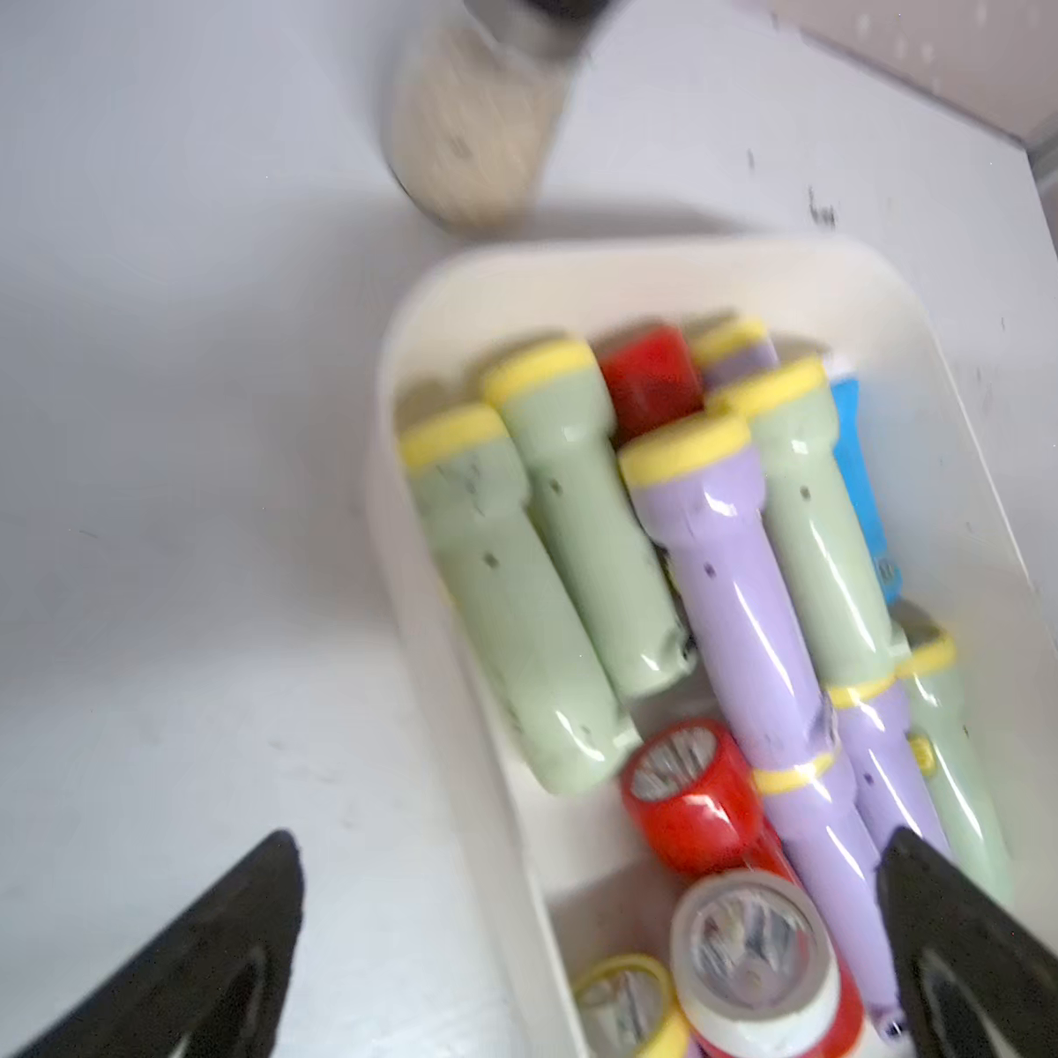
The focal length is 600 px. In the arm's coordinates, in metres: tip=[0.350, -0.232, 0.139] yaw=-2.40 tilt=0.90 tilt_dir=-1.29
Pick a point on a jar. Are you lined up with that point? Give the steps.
Jar: pixel (466, 137)
Going straight down, the gripper lands at: (410, 785)
Error right in the picture: about -0.009 m, ignoring height (the point only appears right of the landing spot because of the viewpoint)
Error up in the picture: about 0.206 m
Picture right, in the arm's axes = (cos(yaw), sin(yaw)) = (cos(-2.40), sin(-2.40)) = (-0.737, -0.675)
Picture up, in the arm's axes = (-sin(yaw), cos(yaw)) = (0.675, -0.737)
Move = error right * picture right + error up * picture up = -0.009 * (-0.737, -0.675) + 0.206 * (0.675, -0.737) = (0.146, -0.146) m
Target = tip + move = (0.350, -0.232) + (0.146, -0.146) = (0.496, -0.378) m
Distance to move = sqrt(0.146^2 + (-0.146)^2) = 0.206 m
Lined up (within 0.02 m)? 0.206 >= 0.02, so no
